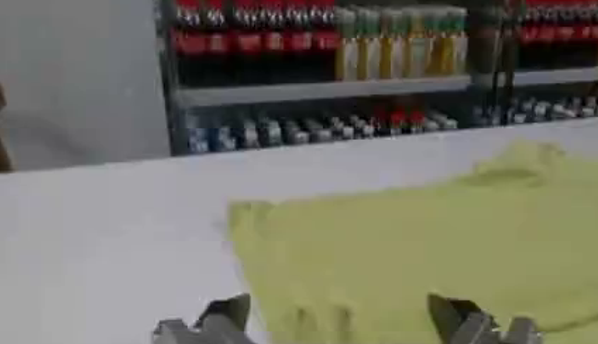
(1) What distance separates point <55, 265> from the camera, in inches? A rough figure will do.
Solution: approx. 14 inches
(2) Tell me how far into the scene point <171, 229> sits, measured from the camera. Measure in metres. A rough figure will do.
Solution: approx. 0.40 metres
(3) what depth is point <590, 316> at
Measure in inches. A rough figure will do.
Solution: approx. 11 inches
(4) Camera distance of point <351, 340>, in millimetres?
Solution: approx. 267 millimetres
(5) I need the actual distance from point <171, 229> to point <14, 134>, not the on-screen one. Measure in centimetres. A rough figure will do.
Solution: approx. 161 centimetres
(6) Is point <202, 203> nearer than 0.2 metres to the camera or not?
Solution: no
